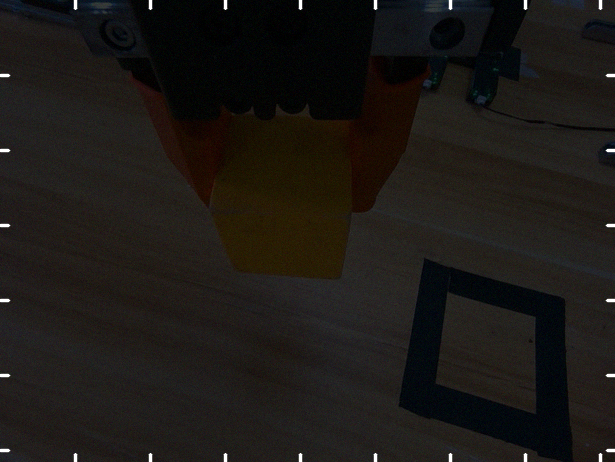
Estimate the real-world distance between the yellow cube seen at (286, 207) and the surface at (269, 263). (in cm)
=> Close to 3.1 cm.
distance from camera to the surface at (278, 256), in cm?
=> It's about 13.4 cm away.
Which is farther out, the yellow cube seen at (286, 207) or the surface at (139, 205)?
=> The surface at (139, 205), I'd say.
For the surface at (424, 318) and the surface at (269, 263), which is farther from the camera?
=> That's the surface at (424, 318).
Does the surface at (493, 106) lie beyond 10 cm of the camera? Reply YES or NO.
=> YES.
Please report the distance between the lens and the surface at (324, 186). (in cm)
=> I'd estimate 11.8 cm.
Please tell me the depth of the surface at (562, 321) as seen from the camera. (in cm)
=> Roughly 25.5 cm from the viewpoint.
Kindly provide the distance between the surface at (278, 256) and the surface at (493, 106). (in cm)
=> The distance is about 31.8 cm.
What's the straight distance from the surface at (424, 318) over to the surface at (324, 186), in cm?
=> Just about 17.0 cm.
